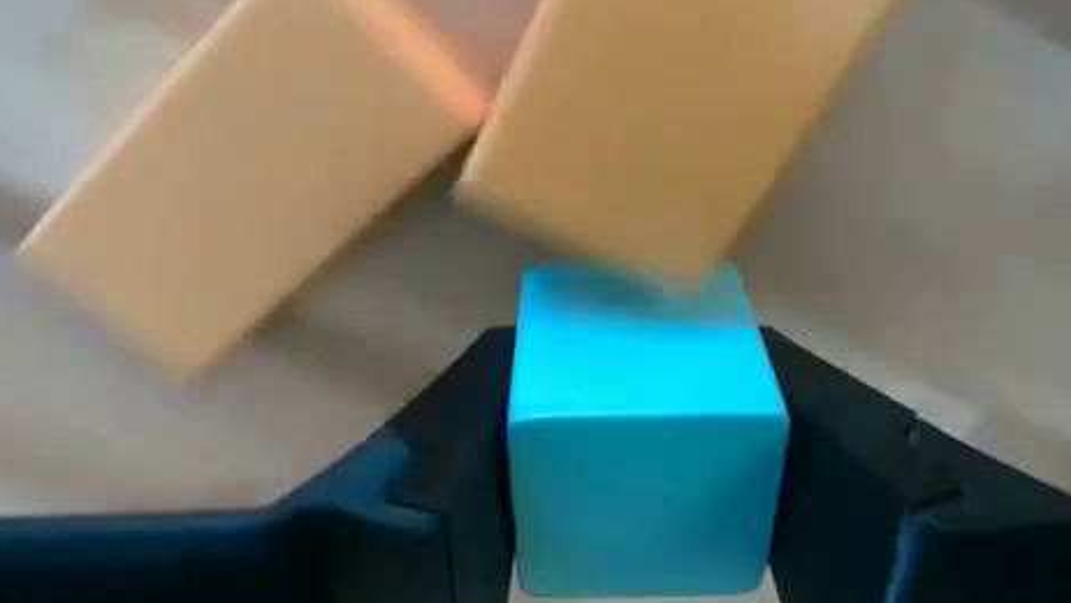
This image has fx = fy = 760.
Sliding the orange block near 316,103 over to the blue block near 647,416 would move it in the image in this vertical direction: down.
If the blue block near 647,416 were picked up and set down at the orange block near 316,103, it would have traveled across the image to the left.
